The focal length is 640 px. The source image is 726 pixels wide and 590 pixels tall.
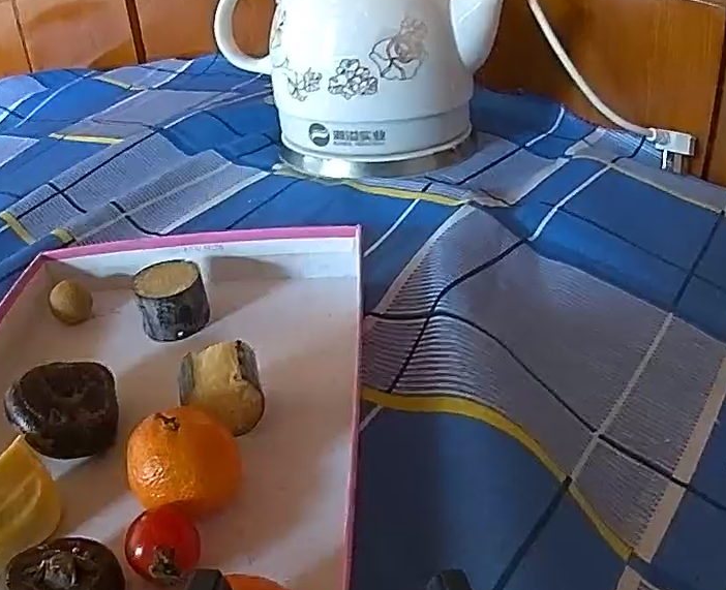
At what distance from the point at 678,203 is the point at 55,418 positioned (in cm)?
41.6

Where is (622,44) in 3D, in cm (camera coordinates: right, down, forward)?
(21.6, -21.9, 47.9)

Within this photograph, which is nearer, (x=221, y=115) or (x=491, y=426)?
(x=491, y=426)

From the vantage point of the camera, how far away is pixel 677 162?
47.0 centimetres

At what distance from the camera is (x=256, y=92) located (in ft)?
2.044

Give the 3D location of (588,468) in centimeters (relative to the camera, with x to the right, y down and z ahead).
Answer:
(8.9, 6.5, 23.0)

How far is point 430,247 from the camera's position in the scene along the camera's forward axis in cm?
33.9

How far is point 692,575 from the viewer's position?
0.630 feet

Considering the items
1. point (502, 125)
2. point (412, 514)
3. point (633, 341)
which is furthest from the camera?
point (502, 125)

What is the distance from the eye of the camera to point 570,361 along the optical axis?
0.283 meters

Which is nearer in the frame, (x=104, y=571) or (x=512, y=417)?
(x=104, y=571)

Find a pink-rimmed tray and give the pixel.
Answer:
(344,358)

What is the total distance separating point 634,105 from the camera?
50.0 centimetres

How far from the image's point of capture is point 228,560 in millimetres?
200

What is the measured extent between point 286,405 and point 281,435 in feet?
0.056

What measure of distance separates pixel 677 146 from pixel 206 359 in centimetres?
41.0

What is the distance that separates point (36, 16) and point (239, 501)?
1.081 meters

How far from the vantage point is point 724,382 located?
27.4 cm
